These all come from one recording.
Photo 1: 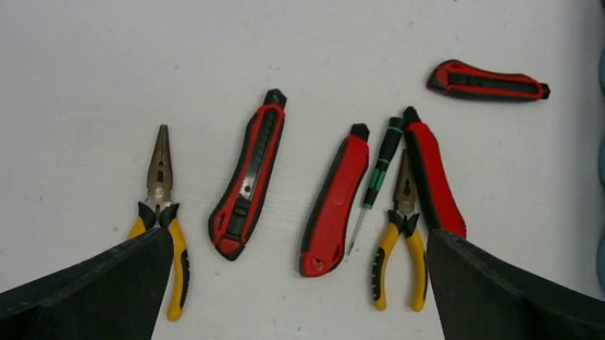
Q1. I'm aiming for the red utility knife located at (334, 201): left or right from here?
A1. right

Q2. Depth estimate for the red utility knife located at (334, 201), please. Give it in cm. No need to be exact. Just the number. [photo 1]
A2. 39

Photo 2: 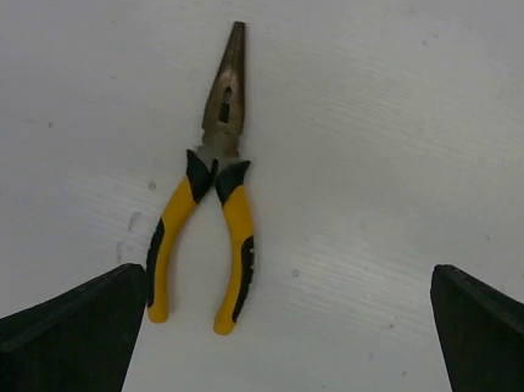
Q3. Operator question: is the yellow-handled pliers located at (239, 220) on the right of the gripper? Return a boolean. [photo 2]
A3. false

